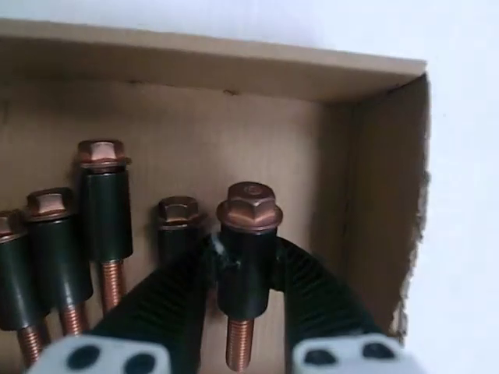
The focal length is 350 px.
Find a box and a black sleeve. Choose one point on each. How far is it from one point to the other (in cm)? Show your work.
Box: pixel (218, 69), depth ≈ 11.9 cm
Black sleeve: pixel (244, 280), depth ≈ 12.0 cm
Offset across the image ≈ 7.2 cm
Depth offset = 12.0 − 11.9 = 0.1 cm
Straight-line distance = √(offset across the image² + depth offset²) = √(7.2² + 0.1²) = 7.2 cm
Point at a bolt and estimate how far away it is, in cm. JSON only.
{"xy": [249, 206], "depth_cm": 11.2}
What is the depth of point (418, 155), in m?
0.12
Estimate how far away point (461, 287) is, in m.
0.18
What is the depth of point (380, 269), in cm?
13.9
